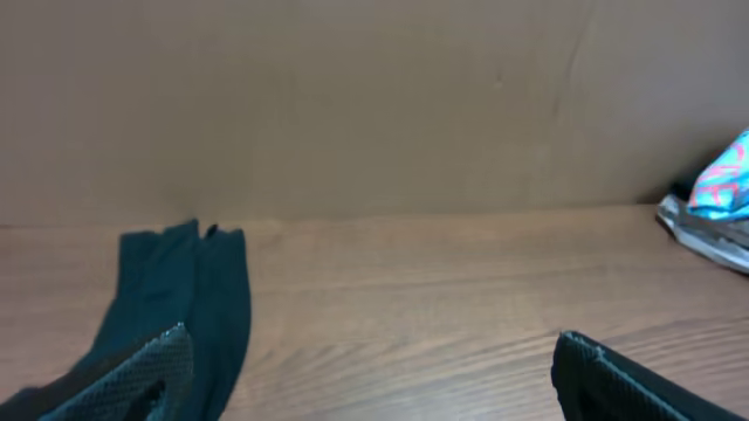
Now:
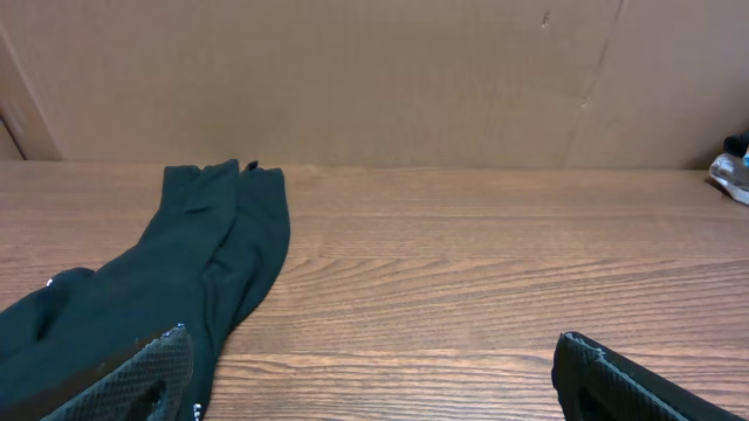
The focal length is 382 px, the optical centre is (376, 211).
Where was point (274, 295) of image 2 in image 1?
[236, 402]
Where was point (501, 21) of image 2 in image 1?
[457, 82]
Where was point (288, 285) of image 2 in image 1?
[250, 388]
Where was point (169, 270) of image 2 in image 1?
hidden
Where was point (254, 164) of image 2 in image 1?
[214, 227]
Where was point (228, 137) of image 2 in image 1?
[185, 198]
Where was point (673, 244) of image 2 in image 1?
[620, 304]
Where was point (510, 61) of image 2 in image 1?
[468, 117]
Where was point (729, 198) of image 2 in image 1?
[675, 240]
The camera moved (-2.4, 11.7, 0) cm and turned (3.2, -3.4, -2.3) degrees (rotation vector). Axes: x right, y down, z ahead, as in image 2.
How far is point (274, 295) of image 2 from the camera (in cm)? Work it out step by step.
In image 1: (236, 402)
Lens distortion: small
Without the rotation = (236, 402) rotated by (-3.2, 3.4, 2.3) degrees = (250, 420)
Disparity in y = 420 − 295 = 125 px
Pixels from centre = 420 − 211 = 209 px
Depth = (focal length × move down − pixels from centre × move ahead) / disparity = (382 × 11.7 − 209 × 0) / 125 = (4469.4 − 0) / 125 = 4469.4 / 125 = 35.8 cm
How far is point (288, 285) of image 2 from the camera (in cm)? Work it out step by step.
In image 1: (250, 388)
Lens distortion: small
Without the rotation = (250, 388) rotated by (-3.2, 3.4, 2.3) degrees = (264, 406)
Disparity in y = 406 − 285 = 121 px
Pixels from centre = 406 − 211 = 195 px
Depth = (focal length × move down − pixels from centre × move ahead) / disparity = (382 × 11.7 − 195 × 0) / 121 = (4469.4 − 0) / 121 = 4469.4 / 121 = 36.9 cm
